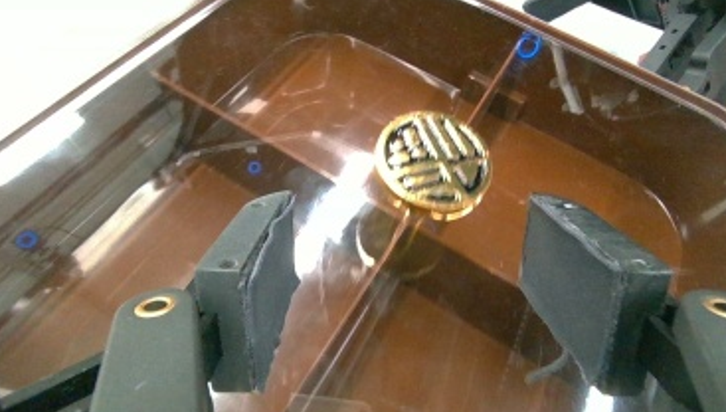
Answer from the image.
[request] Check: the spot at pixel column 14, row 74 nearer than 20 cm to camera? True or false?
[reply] false
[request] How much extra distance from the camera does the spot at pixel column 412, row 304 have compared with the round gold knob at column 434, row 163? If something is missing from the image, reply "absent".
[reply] 6.7 cm
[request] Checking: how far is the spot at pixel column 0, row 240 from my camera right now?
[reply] 16.1 cm
